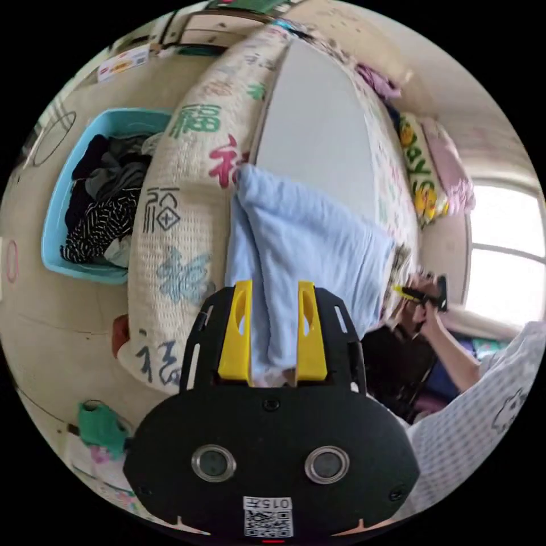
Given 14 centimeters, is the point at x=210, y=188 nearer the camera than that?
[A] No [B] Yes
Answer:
A
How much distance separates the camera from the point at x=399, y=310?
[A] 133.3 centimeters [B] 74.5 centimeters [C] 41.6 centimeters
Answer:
B
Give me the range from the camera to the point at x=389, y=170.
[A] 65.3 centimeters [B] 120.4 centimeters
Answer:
A
